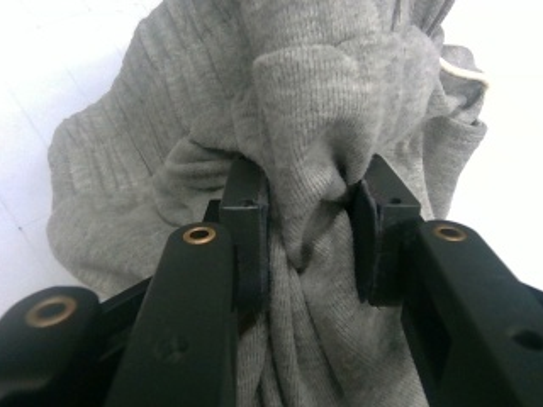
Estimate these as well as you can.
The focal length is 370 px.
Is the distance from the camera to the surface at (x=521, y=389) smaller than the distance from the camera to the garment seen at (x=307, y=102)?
yes
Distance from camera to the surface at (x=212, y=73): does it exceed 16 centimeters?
no
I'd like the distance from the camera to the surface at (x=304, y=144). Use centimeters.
8.7
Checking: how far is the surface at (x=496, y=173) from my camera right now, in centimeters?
25.0
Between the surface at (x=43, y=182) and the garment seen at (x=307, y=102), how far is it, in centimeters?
16.4
